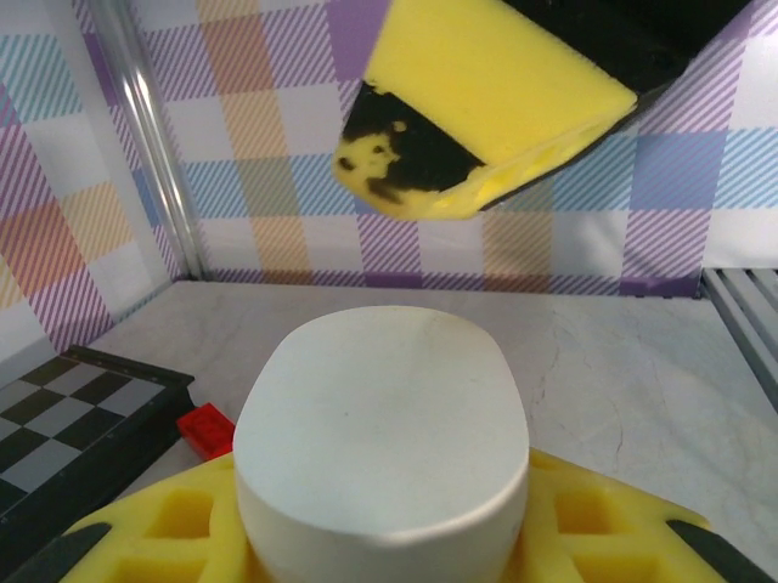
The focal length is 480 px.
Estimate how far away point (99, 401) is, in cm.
41.1
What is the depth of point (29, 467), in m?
0.35
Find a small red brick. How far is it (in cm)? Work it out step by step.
Location: (207, 428)
Edges: (190, 443), (229, 420)
Apparent size = sqrt((229 - 190)**2 + (443 - 420)**2) = 45 px
Real size ~ 3.5 cm
Distance = focal length * real size / apparent size = 480 * 3.5 / 45 = 37.3 cm
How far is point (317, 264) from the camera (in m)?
0.74
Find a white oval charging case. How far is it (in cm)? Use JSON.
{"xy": [383, 451], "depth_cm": 5.9}
